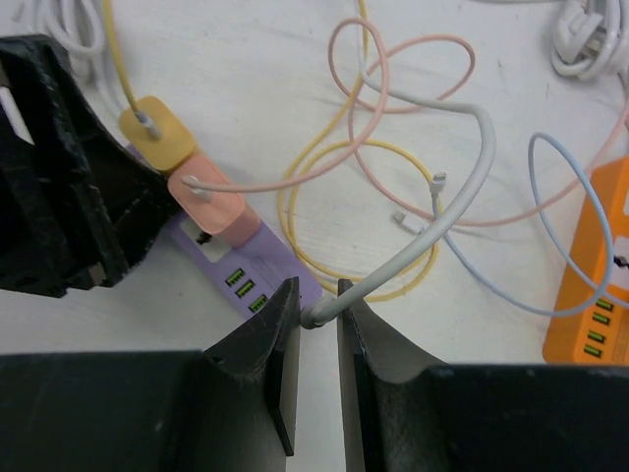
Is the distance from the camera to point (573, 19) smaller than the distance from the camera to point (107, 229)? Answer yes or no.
no
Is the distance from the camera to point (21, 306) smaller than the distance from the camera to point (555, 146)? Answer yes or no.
yes
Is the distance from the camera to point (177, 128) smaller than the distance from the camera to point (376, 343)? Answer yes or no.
no
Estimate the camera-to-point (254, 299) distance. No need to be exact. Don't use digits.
twenty-four centimetres
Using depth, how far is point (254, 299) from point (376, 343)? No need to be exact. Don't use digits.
sixteen centimetres
